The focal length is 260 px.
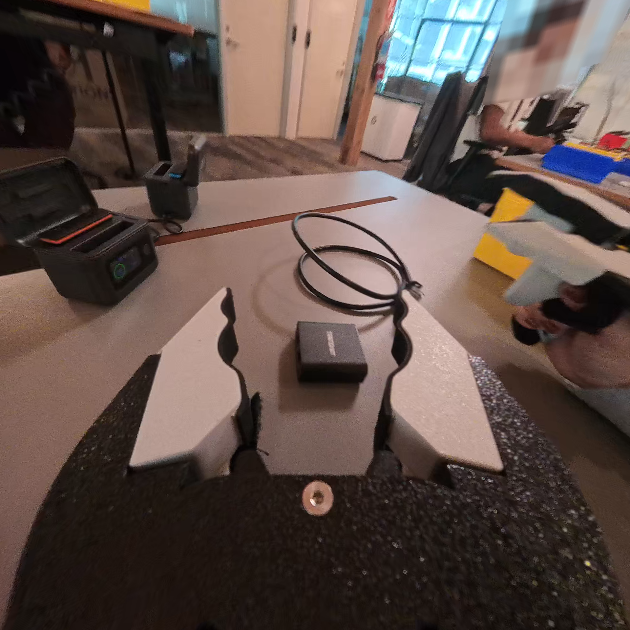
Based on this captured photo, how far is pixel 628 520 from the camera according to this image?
16.9cm

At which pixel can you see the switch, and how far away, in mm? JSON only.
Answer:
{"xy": [330, 354], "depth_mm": 199}

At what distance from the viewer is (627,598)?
0.139 metres

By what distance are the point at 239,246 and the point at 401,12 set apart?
6.143 m

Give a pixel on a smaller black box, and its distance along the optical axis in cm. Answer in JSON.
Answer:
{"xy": [170, 190], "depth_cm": 32.3}

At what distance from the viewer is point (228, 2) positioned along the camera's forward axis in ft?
9.189

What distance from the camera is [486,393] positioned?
7.5cm

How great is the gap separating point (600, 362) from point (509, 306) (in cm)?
16.0

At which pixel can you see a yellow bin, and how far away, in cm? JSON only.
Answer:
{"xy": [499, 254], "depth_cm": 39.5}

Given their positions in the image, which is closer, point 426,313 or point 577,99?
point 426,313

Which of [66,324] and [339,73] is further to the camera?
[339,73]

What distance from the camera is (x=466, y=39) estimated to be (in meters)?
4.102

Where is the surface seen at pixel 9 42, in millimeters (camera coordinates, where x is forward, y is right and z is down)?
(962, -1113, -992)

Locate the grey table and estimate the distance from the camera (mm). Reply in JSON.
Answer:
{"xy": [85, 358], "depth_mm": 186}

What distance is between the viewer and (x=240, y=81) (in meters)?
3.295

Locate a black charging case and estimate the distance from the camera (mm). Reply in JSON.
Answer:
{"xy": [92, 252], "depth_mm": 193}

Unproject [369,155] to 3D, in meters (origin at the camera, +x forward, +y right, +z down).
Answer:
(4.316, 0.892, -2.612)

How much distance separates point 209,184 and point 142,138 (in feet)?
10.744

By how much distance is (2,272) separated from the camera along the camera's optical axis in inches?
9.32

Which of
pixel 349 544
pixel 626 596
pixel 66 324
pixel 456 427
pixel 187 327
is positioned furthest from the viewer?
pixel 66 324

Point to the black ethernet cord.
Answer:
(347,269)

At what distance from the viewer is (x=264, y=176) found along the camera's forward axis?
2.610 m

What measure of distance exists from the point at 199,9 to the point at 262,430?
4.256 meters
